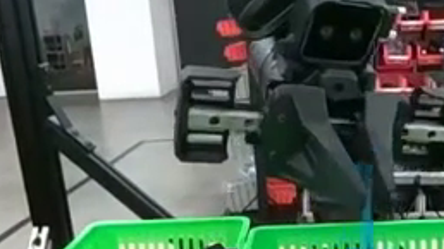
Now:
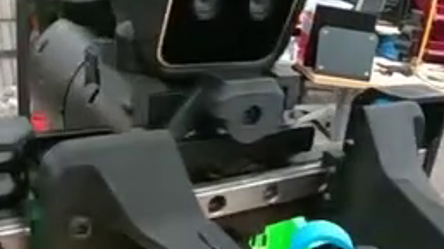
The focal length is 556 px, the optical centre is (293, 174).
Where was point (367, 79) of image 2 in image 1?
out of view
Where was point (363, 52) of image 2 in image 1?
out of view
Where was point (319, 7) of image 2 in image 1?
out of view
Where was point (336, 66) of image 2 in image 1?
out of view
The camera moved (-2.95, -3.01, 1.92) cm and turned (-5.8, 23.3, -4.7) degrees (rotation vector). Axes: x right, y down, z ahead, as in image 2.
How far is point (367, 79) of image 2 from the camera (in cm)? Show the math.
Same point in image 1: out of view, so can't triangulate
Estimated depth ≈ 223.2 cm
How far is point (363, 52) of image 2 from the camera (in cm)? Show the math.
Same point in image 1: out of view, so can't triangulate
Estimated depth ≈ 219.6 cm
